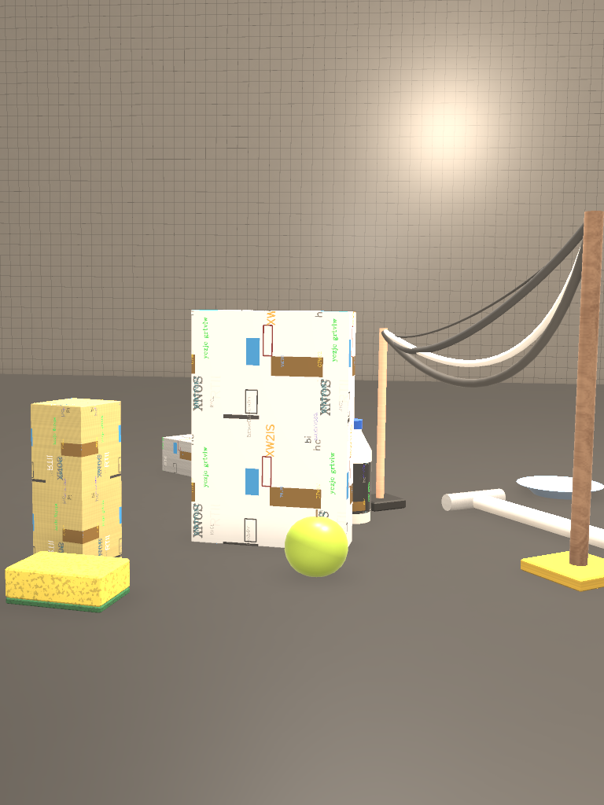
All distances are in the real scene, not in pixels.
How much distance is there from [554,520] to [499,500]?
12.8 centimetres

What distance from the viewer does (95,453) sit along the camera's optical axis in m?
0.989

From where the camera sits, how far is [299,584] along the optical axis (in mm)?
997

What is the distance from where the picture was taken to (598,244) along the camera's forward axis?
0.995 m

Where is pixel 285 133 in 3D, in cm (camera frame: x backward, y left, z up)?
(-412.4, 8.1, 128.3)

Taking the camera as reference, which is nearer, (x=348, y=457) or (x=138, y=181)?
(x=348, y=457)

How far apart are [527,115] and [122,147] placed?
192.7 cm

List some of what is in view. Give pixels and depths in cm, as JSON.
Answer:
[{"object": "box", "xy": [76, 476], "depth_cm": 97.1}, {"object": "hammer", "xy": [516, 512], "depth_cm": 130.4}]

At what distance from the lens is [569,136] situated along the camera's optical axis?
158.69 inches

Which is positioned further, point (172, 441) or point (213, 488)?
point (172, 441)

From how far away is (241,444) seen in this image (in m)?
1.150

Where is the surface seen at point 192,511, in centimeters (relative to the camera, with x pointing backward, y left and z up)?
(-117.4, 14.9, -14.8)

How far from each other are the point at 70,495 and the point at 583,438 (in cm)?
59.6

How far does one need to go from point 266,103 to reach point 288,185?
396mm

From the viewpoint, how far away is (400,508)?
4.587 ft

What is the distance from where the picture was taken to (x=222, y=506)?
1.164 m

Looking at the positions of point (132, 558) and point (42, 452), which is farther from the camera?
point (132, 558)

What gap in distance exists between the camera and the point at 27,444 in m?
2.029
